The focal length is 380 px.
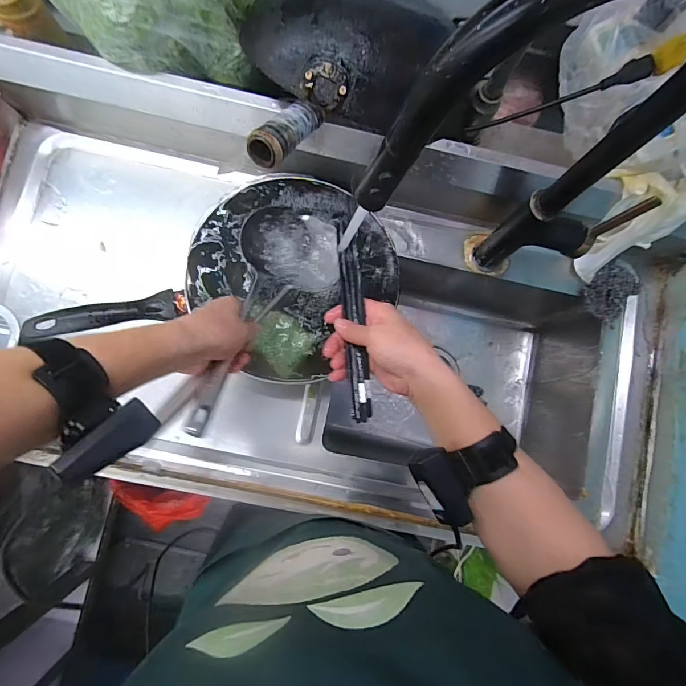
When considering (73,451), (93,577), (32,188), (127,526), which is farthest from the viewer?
(127,526)

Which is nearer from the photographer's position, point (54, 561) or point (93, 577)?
point (54, 561)

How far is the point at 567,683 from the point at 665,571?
479 millimetres

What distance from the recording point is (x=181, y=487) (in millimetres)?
500

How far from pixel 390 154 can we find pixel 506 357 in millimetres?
619

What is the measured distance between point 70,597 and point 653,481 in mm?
1423

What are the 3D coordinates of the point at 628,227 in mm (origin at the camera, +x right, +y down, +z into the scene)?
(394, -159, 531)

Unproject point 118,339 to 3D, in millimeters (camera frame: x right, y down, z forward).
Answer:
(-167, -3, 287)

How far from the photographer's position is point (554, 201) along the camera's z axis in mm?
420

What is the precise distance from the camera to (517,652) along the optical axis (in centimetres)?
20.6

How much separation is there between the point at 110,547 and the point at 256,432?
90.3 centimetres

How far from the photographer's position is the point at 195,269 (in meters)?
0.503

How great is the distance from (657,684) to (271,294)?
46.2 centimetres

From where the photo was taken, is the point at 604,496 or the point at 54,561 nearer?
the point at 604,496

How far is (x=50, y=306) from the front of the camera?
54.4 cm

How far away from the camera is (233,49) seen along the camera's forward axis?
0.476 metres

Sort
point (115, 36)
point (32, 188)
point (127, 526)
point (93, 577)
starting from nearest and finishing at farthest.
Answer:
point (115, 36) → point (32, 188) → point (93, 577) → point (127, 526)

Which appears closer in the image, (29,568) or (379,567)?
(379,567)

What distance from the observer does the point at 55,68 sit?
0.474 m

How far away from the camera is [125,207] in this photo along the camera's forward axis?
22.58 inches

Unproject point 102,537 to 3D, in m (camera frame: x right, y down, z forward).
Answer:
(-0.715, 0.578, 1.142)

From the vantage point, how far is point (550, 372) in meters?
0.717

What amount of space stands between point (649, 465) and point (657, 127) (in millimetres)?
483
